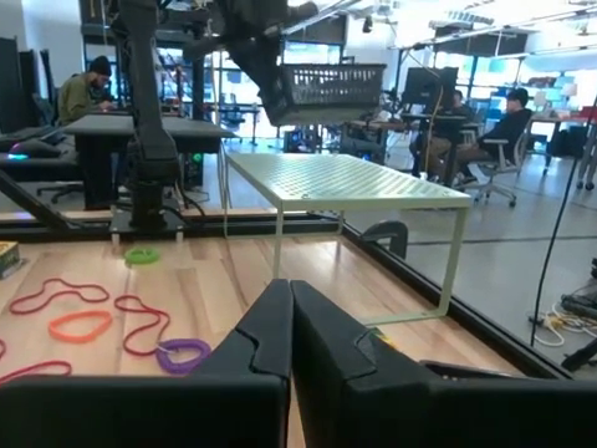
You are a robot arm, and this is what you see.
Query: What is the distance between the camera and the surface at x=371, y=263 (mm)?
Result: The camera is 673mm from the surface at x=371, y=263.
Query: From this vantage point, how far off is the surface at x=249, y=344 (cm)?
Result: Looks like 6.7cm.
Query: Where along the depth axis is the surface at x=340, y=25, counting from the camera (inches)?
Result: I'd say 186.6in.
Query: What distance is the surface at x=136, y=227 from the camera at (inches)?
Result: Approximately 26.4in.
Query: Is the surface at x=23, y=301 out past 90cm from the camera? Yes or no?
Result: No.
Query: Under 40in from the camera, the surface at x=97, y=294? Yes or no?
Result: Yes.
